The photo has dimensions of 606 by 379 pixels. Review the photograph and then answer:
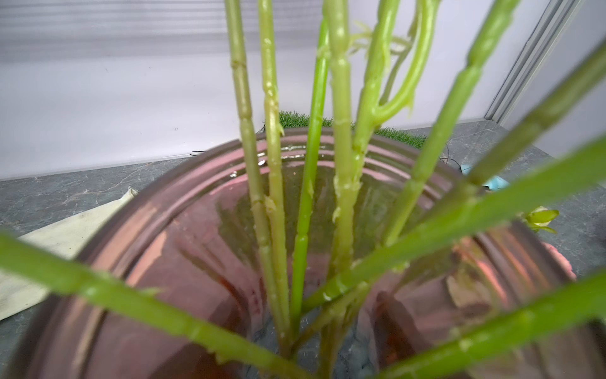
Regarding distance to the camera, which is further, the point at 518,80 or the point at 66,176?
the point at 518,80

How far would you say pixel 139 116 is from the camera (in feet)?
1.297

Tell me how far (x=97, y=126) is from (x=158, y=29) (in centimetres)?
20.0

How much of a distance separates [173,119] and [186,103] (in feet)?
0.132

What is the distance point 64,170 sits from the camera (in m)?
0.397

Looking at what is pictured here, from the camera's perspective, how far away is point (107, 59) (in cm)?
33.8

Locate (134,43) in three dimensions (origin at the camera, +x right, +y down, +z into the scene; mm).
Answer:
(-270, -215, 337)

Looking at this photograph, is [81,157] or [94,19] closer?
[94,19]

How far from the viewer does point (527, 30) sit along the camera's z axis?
1.582 ft

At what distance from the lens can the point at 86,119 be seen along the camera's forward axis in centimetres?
37.3

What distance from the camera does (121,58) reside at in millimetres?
342

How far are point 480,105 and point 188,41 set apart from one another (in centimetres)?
71.5

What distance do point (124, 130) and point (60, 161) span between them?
130 mm

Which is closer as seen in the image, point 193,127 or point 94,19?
point 94,19

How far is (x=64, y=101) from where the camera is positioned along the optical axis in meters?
0.350

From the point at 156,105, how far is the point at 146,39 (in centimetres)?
9.8

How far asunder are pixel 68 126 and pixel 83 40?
5.66 inches

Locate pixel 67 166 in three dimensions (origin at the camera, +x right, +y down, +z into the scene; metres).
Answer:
(-0.451, -0.038, 0.404)

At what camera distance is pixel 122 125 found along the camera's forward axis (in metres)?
0.394

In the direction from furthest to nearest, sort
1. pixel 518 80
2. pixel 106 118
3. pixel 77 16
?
pixel 518 80, pixel 106 118, pixel 77 16

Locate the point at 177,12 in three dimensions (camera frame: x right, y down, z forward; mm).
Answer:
(-199, -259, 334)

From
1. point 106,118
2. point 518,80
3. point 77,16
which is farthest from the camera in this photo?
point 518,80

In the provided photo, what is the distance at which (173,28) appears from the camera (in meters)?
0.343
